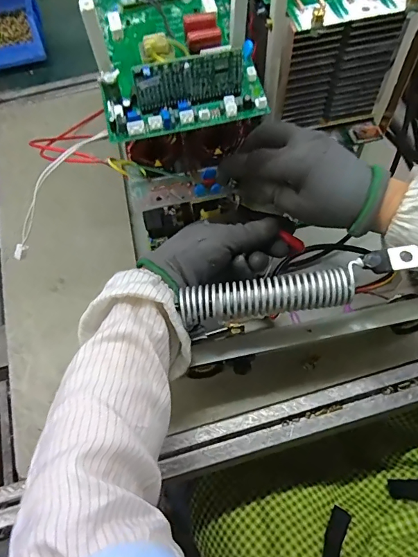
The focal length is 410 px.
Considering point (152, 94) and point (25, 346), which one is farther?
point (25, 346)

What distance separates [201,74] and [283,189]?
0.119m

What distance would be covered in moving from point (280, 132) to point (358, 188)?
84 mm

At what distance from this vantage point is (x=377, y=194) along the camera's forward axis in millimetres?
362

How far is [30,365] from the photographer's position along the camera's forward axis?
46.9 centimetres

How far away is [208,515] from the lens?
528 millimetres

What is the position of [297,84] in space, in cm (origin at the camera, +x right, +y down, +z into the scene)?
(8.5, -18.8, 41.0)

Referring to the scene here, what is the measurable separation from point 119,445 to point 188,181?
0.256 m

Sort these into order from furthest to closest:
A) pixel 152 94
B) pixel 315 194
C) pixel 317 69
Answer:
pixel 317 69
pixel 315 194
pixel 152 94

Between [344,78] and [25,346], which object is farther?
[25,346]

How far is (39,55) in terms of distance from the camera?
2.404ft

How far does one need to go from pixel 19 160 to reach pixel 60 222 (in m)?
0.157

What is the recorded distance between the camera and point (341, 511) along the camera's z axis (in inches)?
20.07

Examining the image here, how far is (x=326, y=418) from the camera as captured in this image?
1.396ft

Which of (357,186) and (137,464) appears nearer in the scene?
(137,464)

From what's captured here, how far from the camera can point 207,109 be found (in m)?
0.318

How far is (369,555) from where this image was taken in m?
0.437

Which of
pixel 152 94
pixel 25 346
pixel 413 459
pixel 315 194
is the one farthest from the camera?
pixel 413 459

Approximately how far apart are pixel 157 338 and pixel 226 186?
17.0cm

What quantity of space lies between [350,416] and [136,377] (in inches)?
9.97

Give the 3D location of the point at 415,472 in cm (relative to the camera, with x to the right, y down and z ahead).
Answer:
(27.4, 25.8, 53.0)

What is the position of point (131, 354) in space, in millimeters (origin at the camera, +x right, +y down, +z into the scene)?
(-59, 58, 303)

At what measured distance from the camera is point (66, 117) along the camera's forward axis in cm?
68.3
